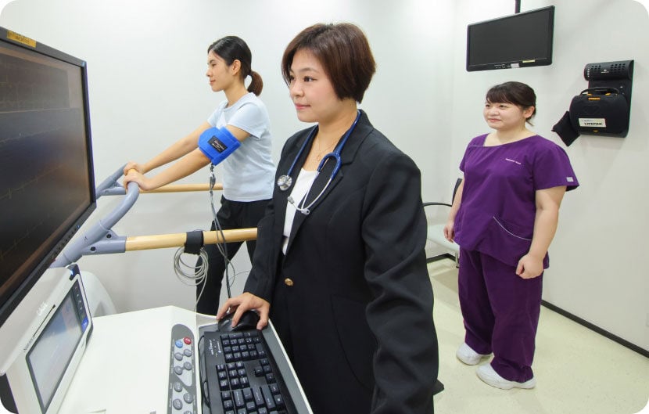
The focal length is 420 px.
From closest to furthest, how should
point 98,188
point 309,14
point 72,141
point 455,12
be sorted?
point 72,141 < point 98,188 < point 309,14 < point 455,12

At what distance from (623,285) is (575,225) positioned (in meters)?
0.43

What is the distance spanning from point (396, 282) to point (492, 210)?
4.62 feet

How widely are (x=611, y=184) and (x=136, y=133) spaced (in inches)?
110

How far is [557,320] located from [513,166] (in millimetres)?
1453

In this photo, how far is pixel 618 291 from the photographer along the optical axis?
252cm

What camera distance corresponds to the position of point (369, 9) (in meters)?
3.03

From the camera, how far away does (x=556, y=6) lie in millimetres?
2670

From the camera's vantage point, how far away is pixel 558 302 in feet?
9.56

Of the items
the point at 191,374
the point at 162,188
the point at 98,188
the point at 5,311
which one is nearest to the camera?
the point at 5,311

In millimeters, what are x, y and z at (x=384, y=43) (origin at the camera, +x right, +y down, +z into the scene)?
(447, -1222, 3139)

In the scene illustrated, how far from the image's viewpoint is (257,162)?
82.5 inches

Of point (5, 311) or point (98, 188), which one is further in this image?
point (98, 188)

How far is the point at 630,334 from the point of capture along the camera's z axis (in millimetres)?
2471

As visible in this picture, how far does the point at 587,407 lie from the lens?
2020 millimetres

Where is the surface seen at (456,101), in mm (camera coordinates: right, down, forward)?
(1107, -887, 3525)

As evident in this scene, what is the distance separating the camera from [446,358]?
245 centimetres

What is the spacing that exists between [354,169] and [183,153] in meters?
1.52

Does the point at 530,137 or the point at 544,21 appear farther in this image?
the point at 544,21

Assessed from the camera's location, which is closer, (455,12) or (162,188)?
(162,188)

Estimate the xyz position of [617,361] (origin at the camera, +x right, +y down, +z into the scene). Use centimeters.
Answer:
(166, 87, 237)

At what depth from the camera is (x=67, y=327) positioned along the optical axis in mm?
774

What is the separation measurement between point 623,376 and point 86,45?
132 inches
